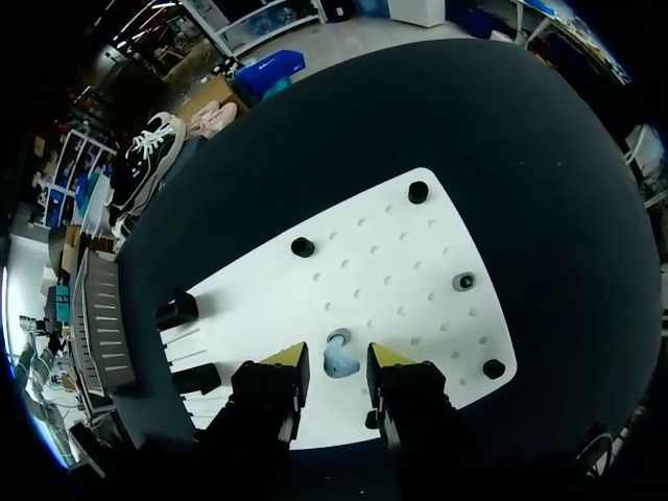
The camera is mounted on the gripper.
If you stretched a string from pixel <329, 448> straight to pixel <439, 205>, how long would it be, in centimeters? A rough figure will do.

It comes to 19 cm.

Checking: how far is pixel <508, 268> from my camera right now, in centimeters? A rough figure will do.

I'd say 11 cm.

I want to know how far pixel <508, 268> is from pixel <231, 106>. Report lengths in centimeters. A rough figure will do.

Straight line: 79 cm.

